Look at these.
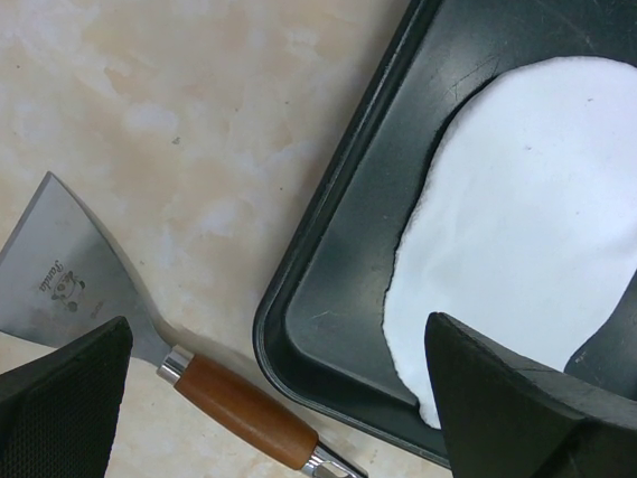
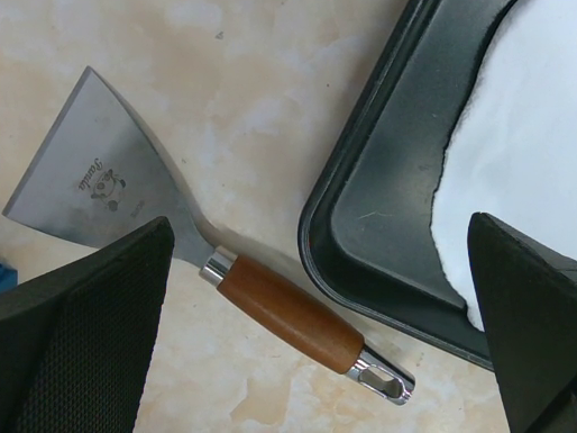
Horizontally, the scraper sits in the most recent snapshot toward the left.
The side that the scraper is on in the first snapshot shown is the left.
